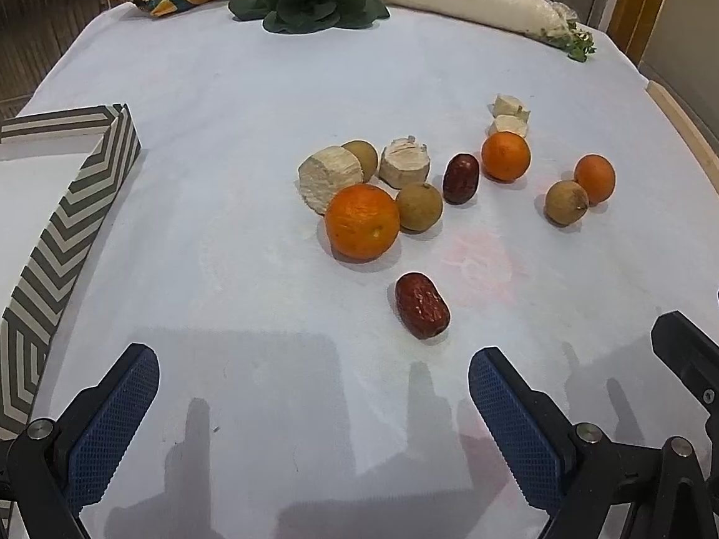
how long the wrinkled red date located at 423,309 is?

About 2.9 cm.

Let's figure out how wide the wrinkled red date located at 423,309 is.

About 1.9 cm.

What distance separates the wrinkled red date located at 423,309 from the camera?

About 15.0 cm.

